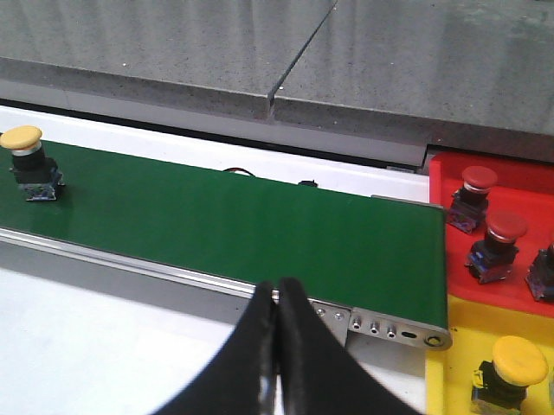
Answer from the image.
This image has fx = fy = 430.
Gripper-to-yellow domed button at x=520, y=363 alignment offset, please.

The planar move that aligns the end effector with the yellow domed button at x=520, y=363 is 174 millimeters to the right and 151 millimeters down.

What's the remaining forward stroke to the yellow domed button at x=520, y=363?

Depth-wise, along the approach, the yellow domed button at x=520, y=363 lies in front of the fingers by 153 millimeters.

does the red button at x=481, y=177 fall within 200 millimeters of gripper tips
True or false?

false

